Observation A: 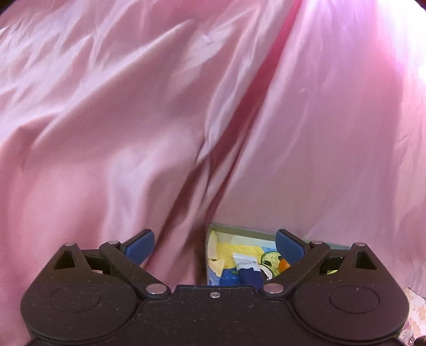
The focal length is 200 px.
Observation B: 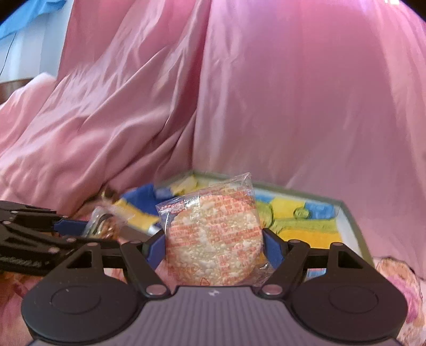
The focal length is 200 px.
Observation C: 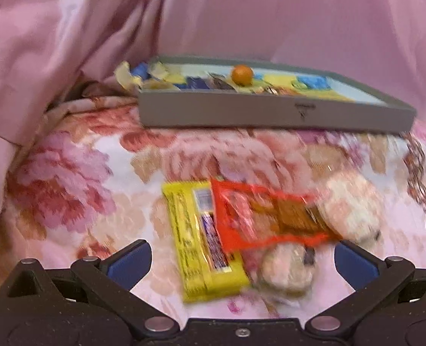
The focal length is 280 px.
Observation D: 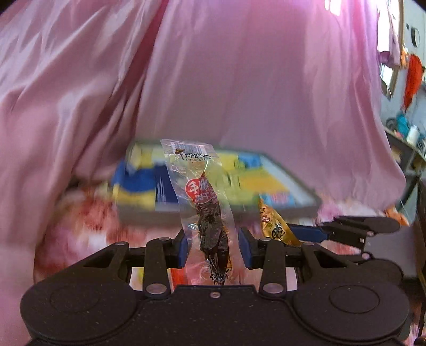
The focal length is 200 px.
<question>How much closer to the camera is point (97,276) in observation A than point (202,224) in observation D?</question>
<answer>80 millimetres.</answer>
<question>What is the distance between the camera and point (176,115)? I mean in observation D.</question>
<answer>Around 415 millimetres.</answer>
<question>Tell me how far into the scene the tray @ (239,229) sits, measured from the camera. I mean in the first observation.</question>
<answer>Around 336 millimetres.</answer>
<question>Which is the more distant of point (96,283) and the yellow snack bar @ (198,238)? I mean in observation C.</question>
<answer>The yellow snack bar @ (198,238).</answer>
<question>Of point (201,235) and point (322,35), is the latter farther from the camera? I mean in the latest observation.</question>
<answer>Yes.</answer>
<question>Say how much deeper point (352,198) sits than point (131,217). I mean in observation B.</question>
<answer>Around 92 millimetres.</answer>
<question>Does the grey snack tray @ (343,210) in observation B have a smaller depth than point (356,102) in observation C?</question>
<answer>No.</answer>
